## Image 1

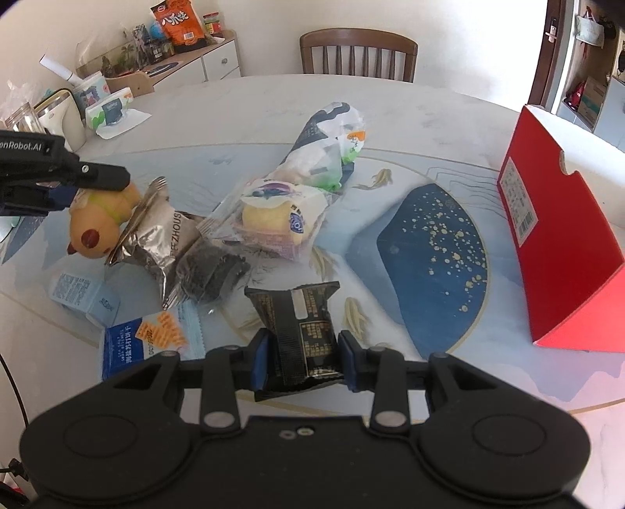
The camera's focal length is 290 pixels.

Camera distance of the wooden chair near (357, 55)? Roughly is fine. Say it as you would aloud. Ninety-two centimetres
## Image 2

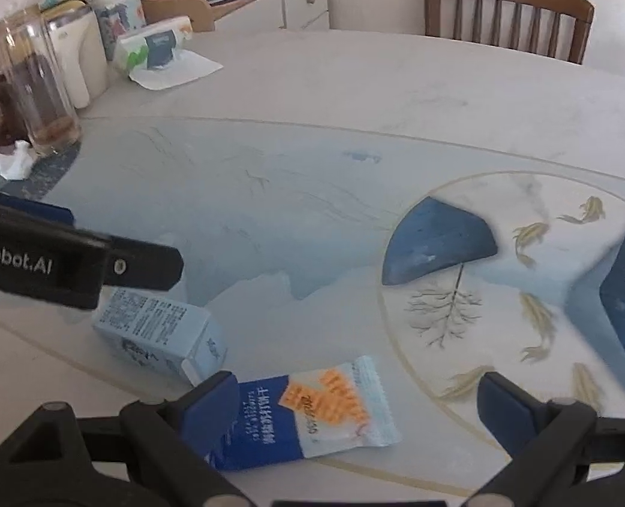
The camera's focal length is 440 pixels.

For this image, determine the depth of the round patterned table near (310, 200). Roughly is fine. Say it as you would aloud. Thirty-three centimetres
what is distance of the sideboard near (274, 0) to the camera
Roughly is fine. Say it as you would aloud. Eighty-nine centimetres
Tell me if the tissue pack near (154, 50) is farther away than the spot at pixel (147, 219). Yes
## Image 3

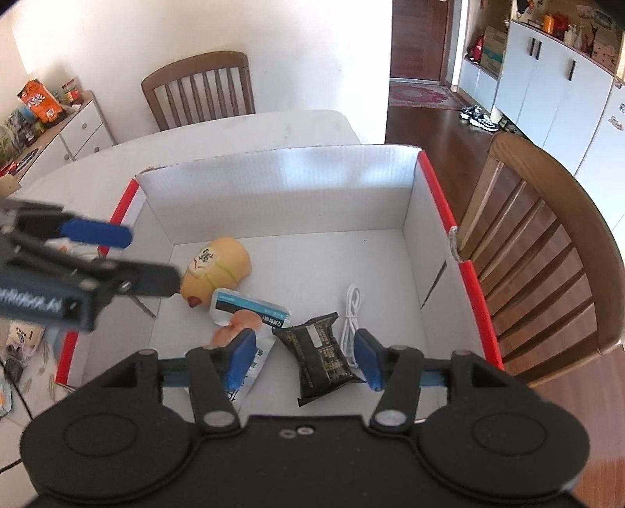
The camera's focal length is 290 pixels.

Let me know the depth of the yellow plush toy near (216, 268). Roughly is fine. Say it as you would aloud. Twenty-five centimetres
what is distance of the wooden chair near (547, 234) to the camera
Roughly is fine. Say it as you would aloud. Forty centimetres
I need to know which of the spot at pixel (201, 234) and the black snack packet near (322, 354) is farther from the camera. The spot at pixel (201, 234)
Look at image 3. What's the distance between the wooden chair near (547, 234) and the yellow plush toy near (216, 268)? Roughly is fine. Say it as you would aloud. Fifty-five centimetres
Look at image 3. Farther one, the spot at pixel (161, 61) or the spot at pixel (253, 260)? The spot at pixel (161, 61)
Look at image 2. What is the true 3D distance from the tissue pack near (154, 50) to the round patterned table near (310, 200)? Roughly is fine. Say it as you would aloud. Thirty-nine centimetres
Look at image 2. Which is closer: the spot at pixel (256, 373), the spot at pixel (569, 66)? The spot at pixel (256, 373)
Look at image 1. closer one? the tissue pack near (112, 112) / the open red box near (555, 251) The open red box
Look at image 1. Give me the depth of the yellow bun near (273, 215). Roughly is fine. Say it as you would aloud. Twenty-one centimetres
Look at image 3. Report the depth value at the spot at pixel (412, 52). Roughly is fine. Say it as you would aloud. Two hundred six centimetres
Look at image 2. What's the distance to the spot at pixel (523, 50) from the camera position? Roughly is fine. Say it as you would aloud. One hundred four centimetres
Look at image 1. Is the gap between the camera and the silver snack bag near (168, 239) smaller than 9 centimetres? No
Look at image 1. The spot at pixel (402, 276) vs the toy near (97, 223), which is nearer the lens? The toy near (97, 223)
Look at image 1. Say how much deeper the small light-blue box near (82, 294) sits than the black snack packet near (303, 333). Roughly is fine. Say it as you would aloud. Six centimetres
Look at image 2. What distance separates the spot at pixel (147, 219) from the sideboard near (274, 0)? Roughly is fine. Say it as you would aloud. Seventy-seven centimetres
